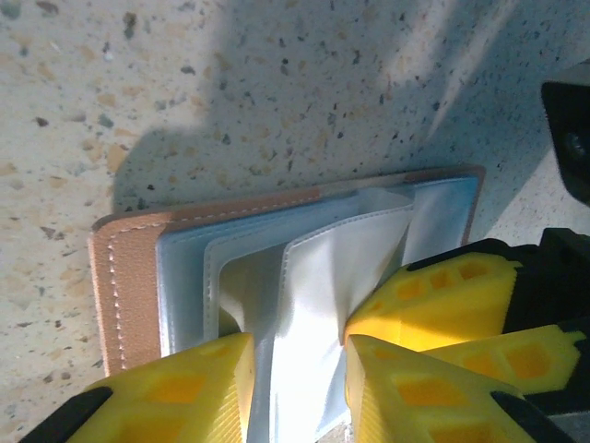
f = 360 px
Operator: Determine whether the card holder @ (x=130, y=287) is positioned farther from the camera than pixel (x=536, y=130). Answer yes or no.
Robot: No
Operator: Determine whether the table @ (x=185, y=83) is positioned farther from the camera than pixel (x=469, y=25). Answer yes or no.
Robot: No
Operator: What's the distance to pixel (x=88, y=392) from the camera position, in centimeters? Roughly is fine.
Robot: 6 cm
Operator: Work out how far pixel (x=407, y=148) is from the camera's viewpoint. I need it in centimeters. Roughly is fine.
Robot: 13 cm
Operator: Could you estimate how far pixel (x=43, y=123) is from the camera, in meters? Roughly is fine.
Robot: 0.06 m
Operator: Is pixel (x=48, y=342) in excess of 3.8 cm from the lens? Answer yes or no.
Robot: Yes
